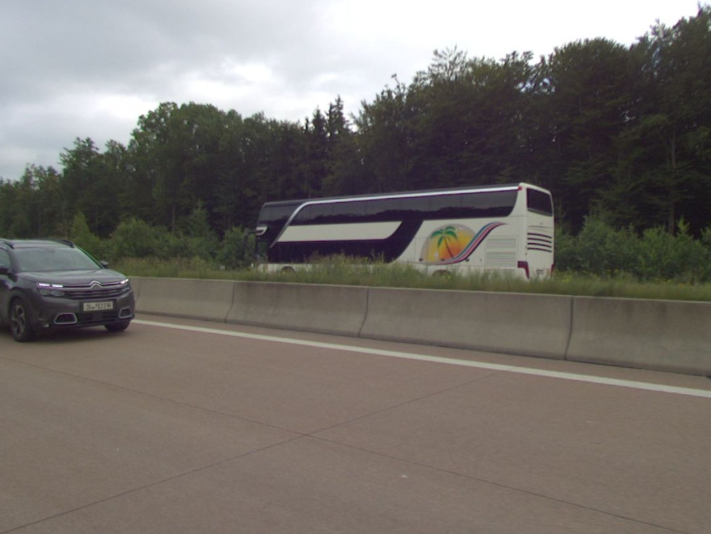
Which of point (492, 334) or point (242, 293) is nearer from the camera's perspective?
point (492, 334)

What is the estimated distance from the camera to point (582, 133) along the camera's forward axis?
214 feet

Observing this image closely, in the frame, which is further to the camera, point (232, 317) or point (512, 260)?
point (512, 260)

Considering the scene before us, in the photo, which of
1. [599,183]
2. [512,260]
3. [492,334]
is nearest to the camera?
[492,334]

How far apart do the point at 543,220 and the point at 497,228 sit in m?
1.68

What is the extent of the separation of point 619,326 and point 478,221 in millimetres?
14672

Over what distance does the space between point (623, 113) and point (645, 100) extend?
318 cm

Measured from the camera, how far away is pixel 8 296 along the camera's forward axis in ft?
44.7

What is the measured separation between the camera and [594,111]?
6276 cm

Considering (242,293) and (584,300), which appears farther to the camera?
(242,293)

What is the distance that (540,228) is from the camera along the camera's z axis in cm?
2114

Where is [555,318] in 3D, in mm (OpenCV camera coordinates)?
(2656, 660, 8668)

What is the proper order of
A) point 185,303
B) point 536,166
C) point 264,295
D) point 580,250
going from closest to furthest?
1. point 264,295
2. point 185,303
3. point 580,250
4. point 536,166

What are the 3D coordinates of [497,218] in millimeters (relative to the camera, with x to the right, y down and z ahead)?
(4866, -1602, 22139)

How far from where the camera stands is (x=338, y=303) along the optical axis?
36.7 feet

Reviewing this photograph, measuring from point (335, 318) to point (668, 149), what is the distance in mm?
58333

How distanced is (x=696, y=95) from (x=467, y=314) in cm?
5686

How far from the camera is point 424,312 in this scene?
32.8ft

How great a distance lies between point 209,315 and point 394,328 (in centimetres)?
471

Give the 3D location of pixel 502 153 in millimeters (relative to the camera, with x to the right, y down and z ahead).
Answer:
(16394, -12186, 71460)

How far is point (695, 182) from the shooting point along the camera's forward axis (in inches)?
2479

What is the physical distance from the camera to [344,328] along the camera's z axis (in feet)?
35.9

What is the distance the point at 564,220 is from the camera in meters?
20.6
